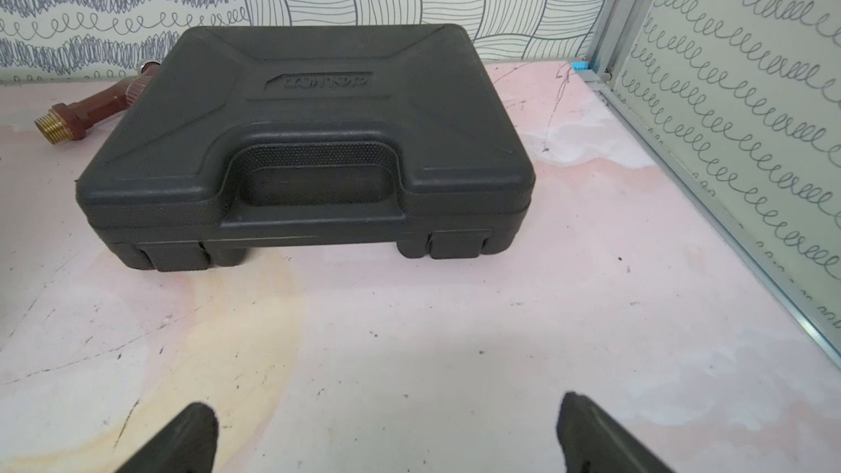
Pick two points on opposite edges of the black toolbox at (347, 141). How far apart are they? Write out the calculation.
Actual span: about 22.5 cm
Edges: (96, 153), (517, 133)
Span in pixels = sqrt((517 - 96)^2 + (153 - 133)^2) = 421 px
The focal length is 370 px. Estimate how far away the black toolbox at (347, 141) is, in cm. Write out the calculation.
Distance = focal length * actual span / span in pixels = 370 * 22.5 / 421 = 19.8 cm
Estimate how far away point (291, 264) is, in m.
0.227
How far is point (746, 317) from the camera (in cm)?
20.6
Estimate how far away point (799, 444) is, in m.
0.166
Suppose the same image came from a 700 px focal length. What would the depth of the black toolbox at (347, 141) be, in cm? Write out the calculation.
Distance = focal length * actual span / span in pixels = 700 * 22.5 / 421 = 37.4 cm
